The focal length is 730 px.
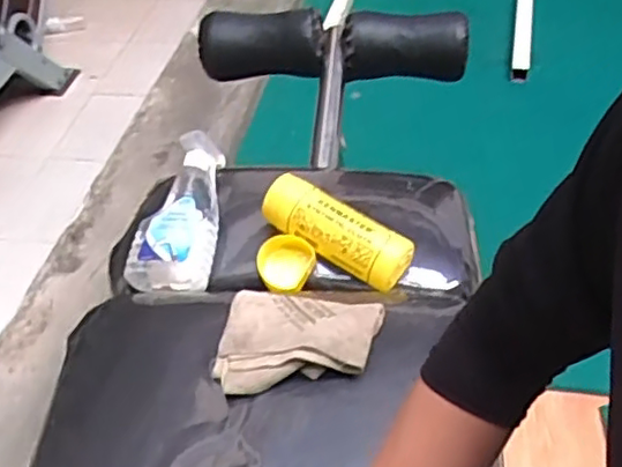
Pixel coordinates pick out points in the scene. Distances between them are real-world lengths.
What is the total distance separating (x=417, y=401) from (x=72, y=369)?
471mm

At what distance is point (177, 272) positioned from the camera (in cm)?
84.5

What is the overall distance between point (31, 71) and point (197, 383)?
7.062ft

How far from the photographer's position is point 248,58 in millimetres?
1315

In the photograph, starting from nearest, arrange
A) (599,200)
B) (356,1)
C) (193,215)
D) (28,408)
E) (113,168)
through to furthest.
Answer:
(599,200) → (193,215) → (28,408) → (113,168) → (356,1)

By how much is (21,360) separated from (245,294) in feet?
3.109

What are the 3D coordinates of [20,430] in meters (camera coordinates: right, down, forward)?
(-0.563, 0.381, 1.439)

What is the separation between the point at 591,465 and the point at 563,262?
3.525ft

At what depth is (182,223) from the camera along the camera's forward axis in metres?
0.872

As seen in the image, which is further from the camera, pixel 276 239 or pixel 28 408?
pixel 28 408

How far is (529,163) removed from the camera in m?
2.103

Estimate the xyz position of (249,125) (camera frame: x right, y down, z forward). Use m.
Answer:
(-0.166, -0.293, 1.991)

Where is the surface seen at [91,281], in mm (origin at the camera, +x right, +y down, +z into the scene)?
(-490, 107, 1653)

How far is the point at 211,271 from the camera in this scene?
874 mm

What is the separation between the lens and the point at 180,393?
0.741m

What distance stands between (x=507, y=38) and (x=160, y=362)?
1.757 meters

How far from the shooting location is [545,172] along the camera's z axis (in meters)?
2.119

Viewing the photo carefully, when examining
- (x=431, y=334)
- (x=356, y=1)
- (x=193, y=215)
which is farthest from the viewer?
(x=356, y=1)

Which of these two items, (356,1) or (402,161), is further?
(356,1)

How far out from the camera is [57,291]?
65.33 inches

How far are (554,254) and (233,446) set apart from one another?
1.301 feet

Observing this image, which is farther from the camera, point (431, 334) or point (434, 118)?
point (434, 118)

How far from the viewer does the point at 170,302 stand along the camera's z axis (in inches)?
32.61
